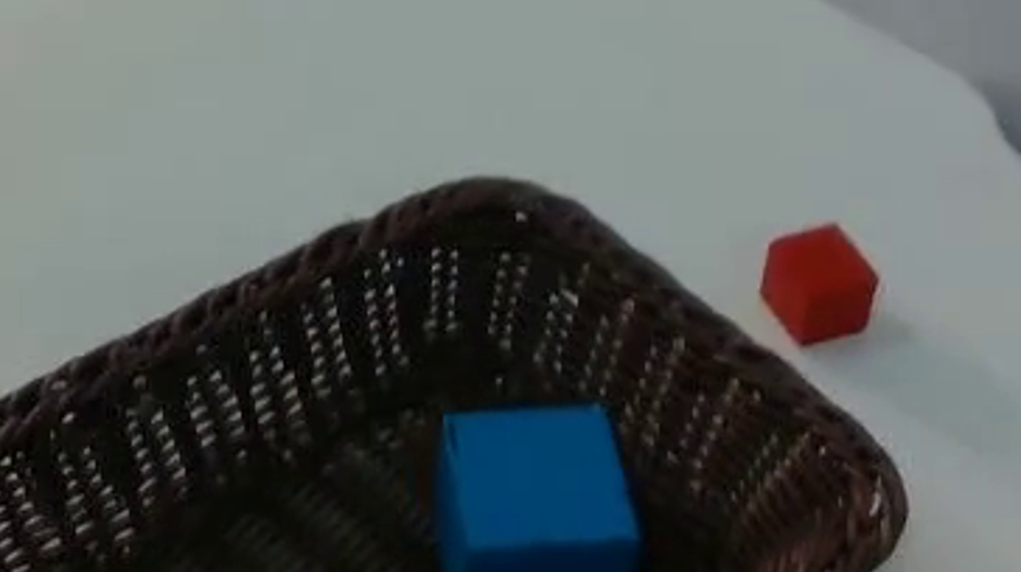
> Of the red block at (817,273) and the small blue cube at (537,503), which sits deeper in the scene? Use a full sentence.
For the red block at (817,273) versus the small blue cube at (537,503), the deeper object is the red block.
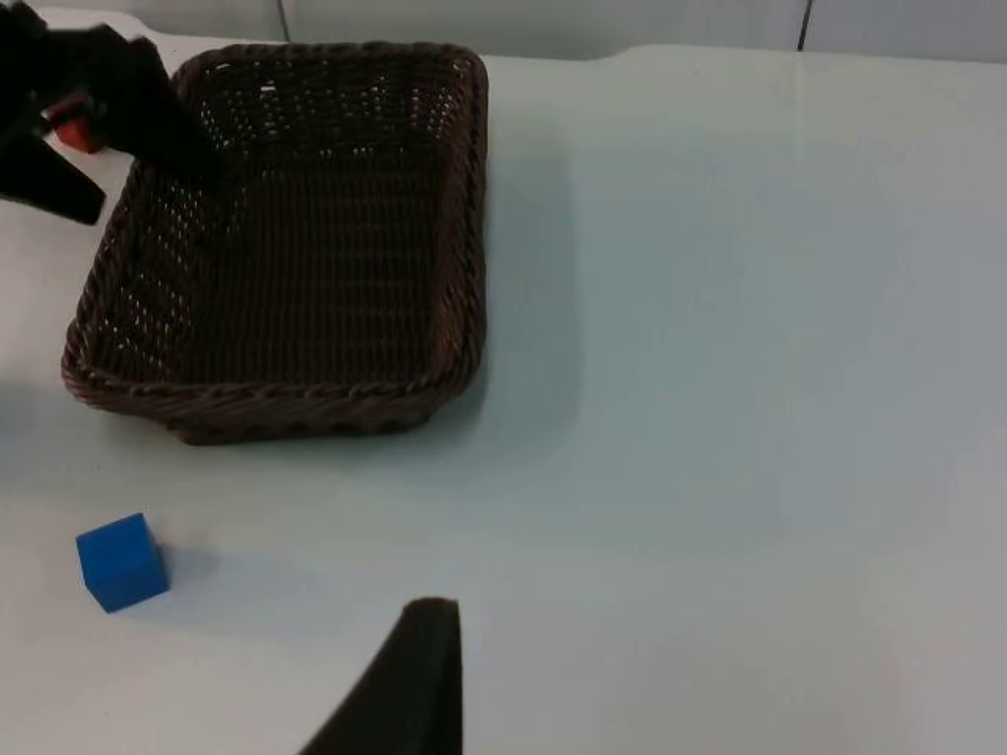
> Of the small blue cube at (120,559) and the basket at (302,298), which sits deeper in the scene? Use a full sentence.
For the small blue cube at (120,559) versus the basket at (302,298), the deeper object is the basket.
